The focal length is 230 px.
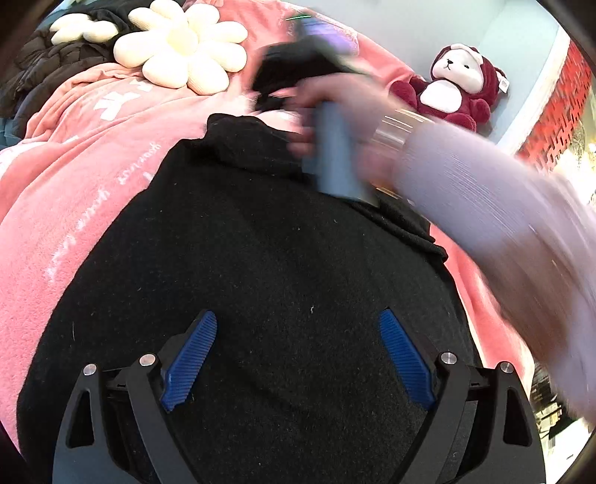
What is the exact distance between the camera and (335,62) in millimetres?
126

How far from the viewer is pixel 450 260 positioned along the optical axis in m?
0.434

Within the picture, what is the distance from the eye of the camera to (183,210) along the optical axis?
0.156m

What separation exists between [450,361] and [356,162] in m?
0.116

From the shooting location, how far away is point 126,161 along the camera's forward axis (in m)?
0.179

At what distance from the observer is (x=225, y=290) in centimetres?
13.2

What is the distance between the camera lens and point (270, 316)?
0.438ft

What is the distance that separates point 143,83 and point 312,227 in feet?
1.978

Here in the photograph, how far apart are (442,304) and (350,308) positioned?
143mm

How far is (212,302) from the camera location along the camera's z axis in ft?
0.404

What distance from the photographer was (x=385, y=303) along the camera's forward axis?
7.19 inches

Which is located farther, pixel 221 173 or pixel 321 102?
pixel 221 173

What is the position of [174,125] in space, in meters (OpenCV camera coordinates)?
(-0.192, -0.190, 0.278)

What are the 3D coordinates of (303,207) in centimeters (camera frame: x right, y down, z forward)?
(0.4, -4.0, 21.6)

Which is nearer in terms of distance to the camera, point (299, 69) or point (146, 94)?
point (299, 69)

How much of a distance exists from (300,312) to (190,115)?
1.304ft

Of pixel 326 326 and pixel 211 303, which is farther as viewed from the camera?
pixel 326 326

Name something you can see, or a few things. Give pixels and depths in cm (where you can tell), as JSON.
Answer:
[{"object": "black garment", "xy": [261, 253], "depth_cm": 16.2}, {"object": "pink blanket", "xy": [75, 186]}, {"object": "cream flower cushion", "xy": [179, 48]}]
